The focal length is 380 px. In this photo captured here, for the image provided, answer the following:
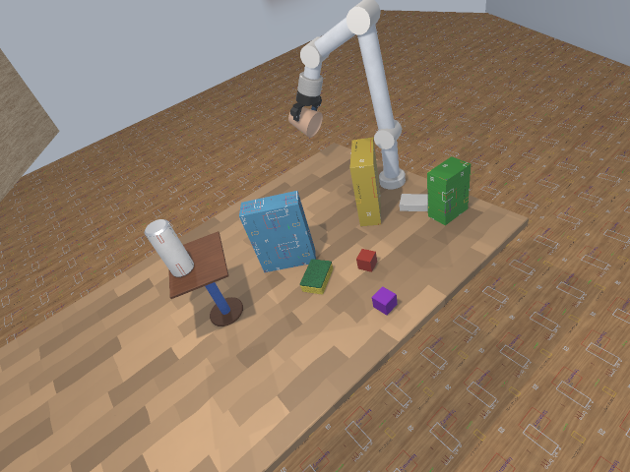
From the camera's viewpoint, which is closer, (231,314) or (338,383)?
(338,383)

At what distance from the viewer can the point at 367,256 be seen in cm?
100.4

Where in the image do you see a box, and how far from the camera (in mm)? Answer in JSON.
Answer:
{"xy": [413, 203], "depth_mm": 1145}

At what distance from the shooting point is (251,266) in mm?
1129

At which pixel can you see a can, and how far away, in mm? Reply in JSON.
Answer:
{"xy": [169, 247], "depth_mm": 799}

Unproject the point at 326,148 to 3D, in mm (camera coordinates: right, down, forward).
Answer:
(47, -358, 1554)

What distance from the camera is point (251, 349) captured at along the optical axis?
0.914m

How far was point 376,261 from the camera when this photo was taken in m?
1.029

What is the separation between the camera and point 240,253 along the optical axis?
118.6cm

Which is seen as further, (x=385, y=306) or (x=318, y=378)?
(x=385, y=306)

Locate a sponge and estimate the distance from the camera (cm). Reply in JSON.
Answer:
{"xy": [316, 276], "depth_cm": 100.0}

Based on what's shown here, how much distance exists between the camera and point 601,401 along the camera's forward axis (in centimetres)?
139.3

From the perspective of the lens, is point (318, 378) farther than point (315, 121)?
No

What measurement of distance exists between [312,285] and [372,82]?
58.6 centimetres

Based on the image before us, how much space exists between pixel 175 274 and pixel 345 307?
41.1cm

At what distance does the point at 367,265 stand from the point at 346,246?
12.4 centimetres

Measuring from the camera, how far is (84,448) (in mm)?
818

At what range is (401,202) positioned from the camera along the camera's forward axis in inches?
45.71

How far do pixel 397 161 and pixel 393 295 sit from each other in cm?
50.6

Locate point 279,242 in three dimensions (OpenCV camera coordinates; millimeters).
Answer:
(-97, 17, 1023)
